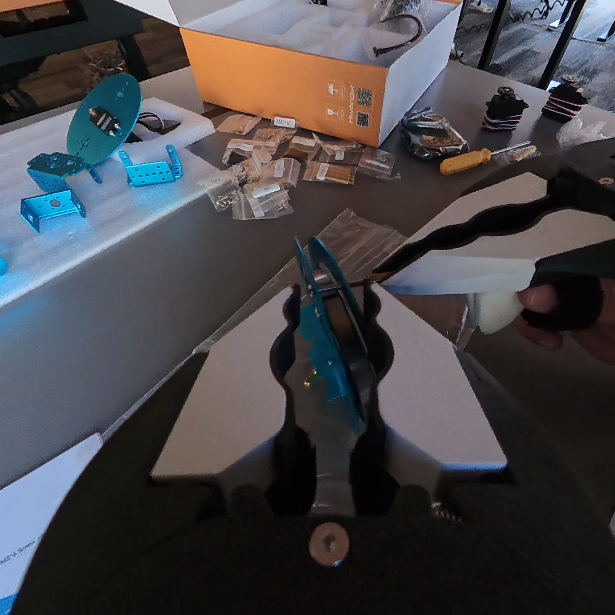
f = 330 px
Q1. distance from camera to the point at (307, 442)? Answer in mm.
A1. About 217 mm from the camera.

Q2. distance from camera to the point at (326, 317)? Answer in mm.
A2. About 146 mm from the camera.

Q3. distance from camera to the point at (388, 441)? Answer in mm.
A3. About 68 mm from the camera.

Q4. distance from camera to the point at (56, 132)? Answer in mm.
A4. About 459 mm from the camera.

